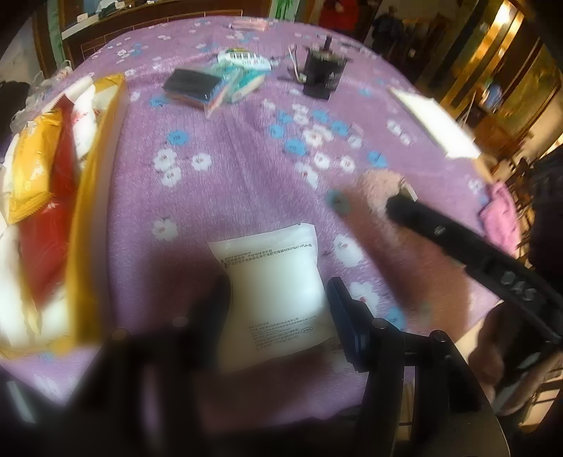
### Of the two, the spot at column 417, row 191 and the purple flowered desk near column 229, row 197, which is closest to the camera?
The purple flowered desk near column 229, row 197

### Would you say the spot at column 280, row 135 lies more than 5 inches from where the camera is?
Yes

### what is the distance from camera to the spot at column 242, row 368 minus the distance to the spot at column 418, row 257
Approximately -2.4 inches

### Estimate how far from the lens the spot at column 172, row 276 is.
Approximately 4.9 inches

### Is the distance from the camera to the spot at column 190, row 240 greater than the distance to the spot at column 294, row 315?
Yes

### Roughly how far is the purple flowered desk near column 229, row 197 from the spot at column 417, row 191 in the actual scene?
Approximately 7.7 inches

